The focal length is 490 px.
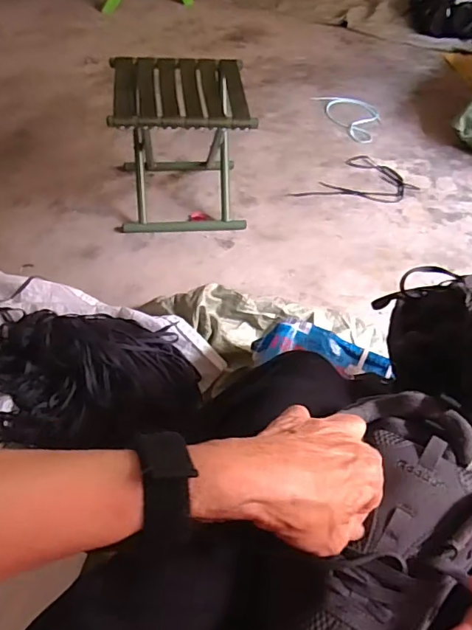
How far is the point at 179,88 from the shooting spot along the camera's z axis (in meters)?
1.094

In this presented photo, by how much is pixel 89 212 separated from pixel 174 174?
26.1cm

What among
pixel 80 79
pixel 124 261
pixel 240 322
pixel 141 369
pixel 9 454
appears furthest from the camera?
pixel 80 79

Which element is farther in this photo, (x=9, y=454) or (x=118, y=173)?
(x=118, y=173)

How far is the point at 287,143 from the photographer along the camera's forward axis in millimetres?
1494

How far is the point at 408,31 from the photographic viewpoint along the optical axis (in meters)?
2.087

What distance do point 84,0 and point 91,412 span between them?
201.2 cm

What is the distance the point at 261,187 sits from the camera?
136.7cm

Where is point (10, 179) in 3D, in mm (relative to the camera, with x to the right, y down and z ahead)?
(-619, -372, 1335)

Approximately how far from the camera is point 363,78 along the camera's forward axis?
1.834m

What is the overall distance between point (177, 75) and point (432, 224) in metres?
0.770

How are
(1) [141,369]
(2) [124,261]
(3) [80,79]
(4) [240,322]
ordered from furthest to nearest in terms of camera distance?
1. (3) [80,79]
2. (2) [124,261]
3. (4) [240,322]
4. (1) [141,369]

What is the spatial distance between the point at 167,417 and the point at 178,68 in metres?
0.808

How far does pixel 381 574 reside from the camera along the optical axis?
0.992 ft

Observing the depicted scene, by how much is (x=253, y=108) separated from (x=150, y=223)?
0.616 m

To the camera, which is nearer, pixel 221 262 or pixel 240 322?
pixel 240 322

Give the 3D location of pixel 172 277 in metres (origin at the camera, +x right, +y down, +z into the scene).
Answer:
(-0.151, -0.090, 1.151)

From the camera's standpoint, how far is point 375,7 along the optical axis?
2.191 metres

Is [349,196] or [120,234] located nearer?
[120,234]

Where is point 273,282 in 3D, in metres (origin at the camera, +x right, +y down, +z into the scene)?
(0.087, -0.075, 1.139)

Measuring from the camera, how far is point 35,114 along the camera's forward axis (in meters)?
1.512

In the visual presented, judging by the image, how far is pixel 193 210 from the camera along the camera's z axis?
1284 millimetres

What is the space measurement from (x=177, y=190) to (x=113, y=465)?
1170mm
